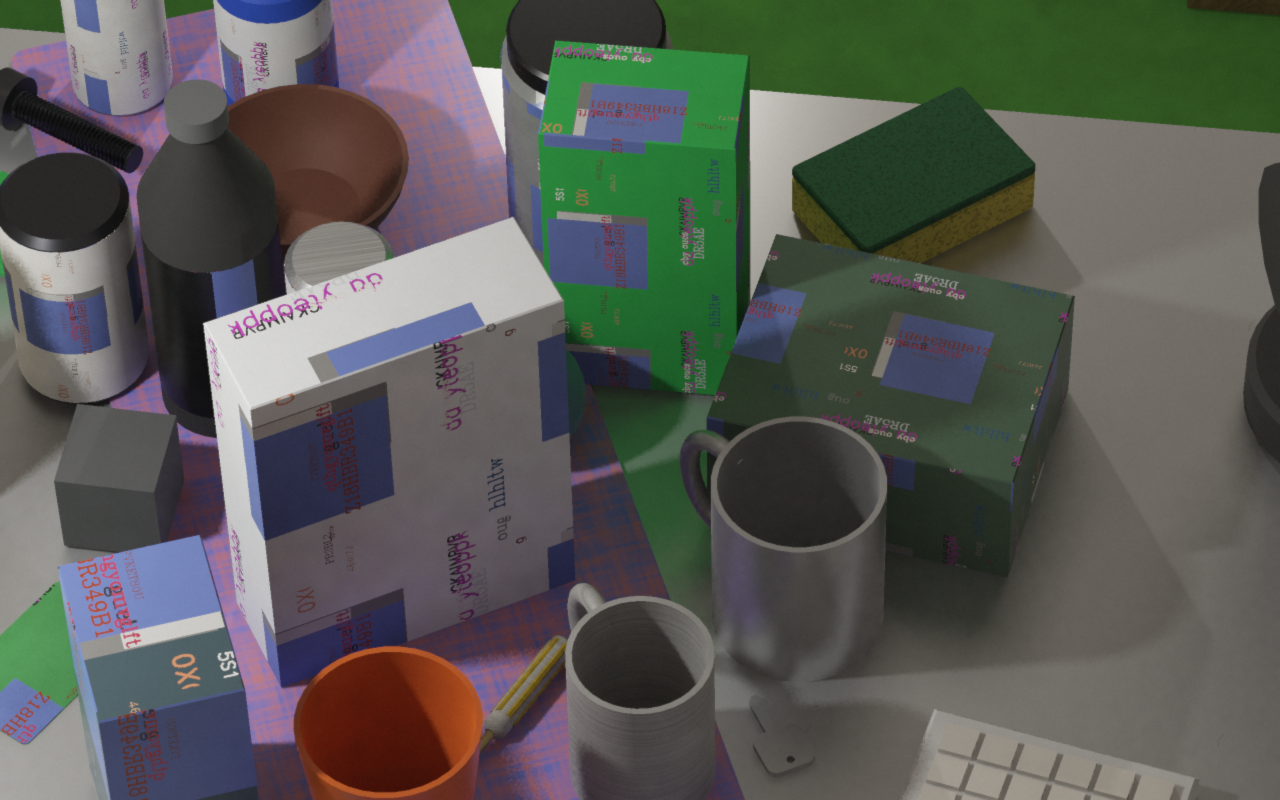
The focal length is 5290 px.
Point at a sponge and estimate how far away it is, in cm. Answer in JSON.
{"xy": [916, 182], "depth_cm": 270.5}
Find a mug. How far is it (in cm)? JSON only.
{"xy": [793, 544], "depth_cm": 258.6}
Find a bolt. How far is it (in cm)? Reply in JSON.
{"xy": [61, 122], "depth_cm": 275.6}
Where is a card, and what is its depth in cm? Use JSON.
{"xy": [36, 668], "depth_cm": 255.1}
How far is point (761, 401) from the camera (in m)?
2.559
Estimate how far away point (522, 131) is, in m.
2.638
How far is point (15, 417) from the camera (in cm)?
265.6
